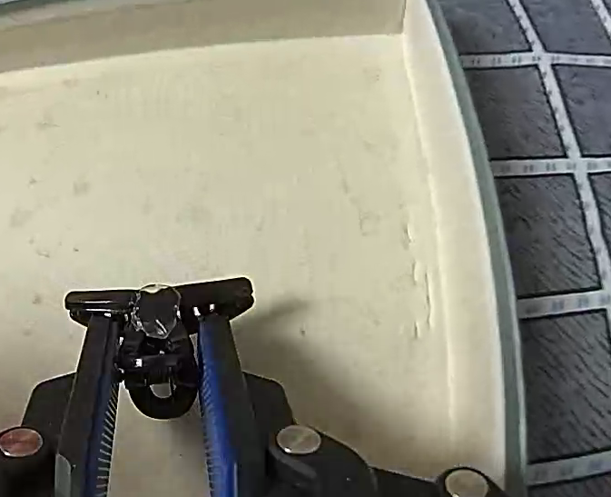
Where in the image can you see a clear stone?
(158, 307)

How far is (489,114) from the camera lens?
0.168 metres

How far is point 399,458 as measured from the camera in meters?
0.128

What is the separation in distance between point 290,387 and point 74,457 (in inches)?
2.86

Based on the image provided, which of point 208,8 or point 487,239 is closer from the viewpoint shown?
point 487,239

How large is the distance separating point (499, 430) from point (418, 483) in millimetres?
33

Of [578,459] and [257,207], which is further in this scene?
[257,207]

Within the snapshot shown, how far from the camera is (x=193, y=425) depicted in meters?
0.131

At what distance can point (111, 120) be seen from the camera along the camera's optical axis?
0.171 metres

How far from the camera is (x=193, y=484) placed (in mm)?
125

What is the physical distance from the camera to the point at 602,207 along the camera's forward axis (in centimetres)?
15.3

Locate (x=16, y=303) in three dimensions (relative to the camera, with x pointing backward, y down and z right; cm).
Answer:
(-14.5, 1.7, -8.2)

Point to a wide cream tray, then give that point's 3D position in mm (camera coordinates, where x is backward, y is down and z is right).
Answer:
(442, 84), at (-143, -42, 38)

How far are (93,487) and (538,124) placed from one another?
6.26 inches

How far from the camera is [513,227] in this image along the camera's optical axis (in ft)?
0.498

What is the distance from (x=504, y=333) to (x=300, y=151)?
8.3 centimetres

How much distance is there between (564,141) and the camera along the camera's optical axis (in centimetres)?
16.3

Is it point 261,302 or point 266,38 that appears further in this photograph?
point 266,38

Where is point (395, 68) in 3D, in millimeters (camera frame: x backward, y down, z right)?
(-175, -57, 31)
